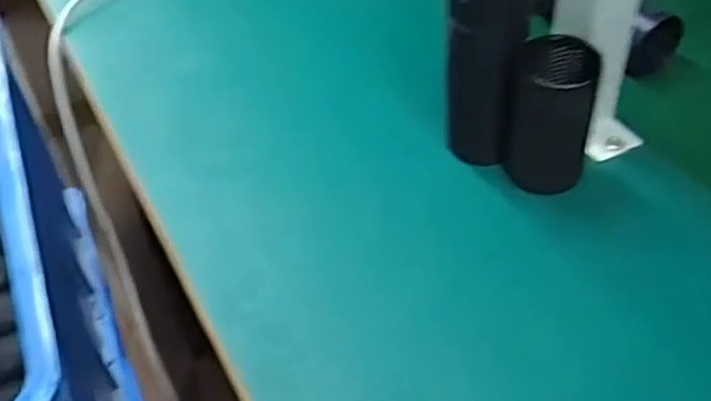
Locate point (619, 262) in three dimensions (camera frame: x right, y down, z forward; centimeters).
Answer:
(16.8, 3.9, 49.1)

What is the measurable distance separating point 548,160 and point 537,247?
0.062 meters

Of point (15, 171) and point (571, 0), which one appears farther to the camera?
point (15, 171)

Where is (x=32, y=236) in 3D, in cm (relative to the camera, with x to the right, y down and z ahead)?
(-23.8, 2.6, 54.2)

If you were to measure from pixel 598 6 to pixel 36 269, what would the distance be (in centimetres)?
42.4

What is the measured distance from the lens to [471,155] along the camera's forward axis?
58.2cm

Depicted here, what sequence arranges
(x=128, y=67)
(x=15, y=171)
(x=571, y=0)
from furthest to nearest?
(x=128, y=67) > (x=15, y=171) > (x=571, y=0)

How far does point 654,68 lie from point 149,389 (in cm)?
66.1

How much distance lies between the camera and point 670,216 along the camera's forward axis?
500 millimetres

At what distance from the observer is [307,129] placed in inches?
25.78

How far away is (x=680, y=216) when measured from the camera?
19.52 inches

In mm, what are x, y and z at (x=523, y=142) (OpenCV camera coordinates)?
(119, -42, 536)

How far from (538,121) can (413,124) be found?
11.5cm

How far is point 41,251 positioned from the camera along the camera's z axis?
539 mm

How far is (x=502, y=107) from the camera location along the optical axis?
1.738ft

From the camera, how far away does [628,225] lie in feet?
1.683

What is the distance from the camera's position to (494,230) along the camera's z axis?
550 mm

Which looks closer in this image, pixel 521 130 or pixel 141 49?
pixel 521 130

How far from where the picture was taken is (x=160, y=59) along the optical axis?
0.714 metres

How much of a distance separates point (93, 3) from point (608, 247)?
0.557 meters

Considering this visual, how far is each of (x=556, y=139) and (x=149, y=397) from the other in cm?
61.4

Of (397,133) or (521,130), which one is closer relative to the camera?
(521,130)

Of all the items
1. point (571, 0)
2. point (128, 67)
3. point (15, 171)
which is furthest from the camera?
point (128, 67)
